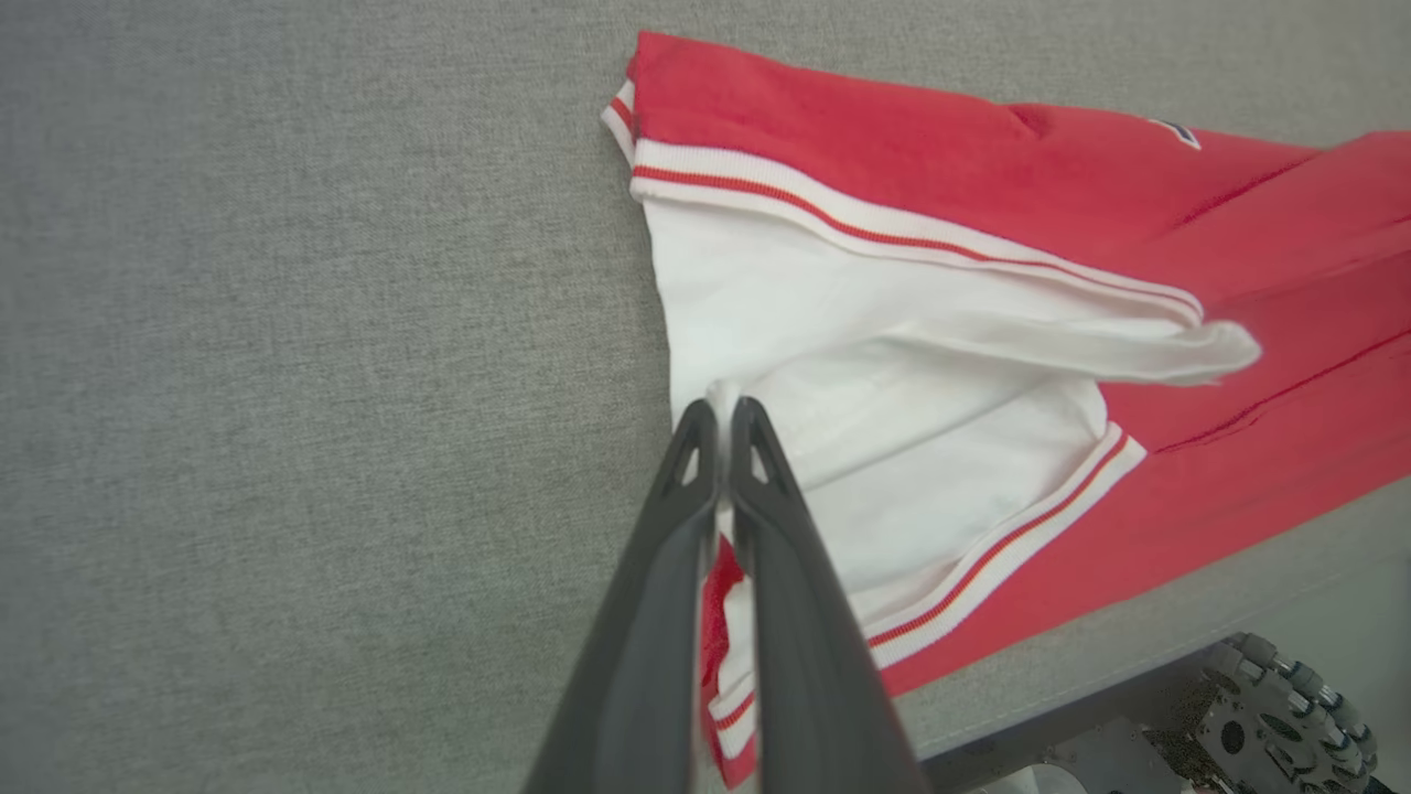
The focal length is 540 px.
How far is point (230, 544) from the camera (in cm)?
13.7
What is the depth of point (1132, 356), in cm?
18.4
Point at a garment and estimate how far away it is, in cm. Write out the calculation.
Position in the image: (952, 263)
Edges: (956, 664), (1032, 105)
Apparent size = √((1032 - 956)² + (664 - 105)²) = 564 px
Physical size ≈ 19.6 cm
Distance = focal length × physical size / apparent size = 540 × 19.6 / 564 = 18.8 cm
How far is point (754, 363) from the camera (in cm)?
16.0
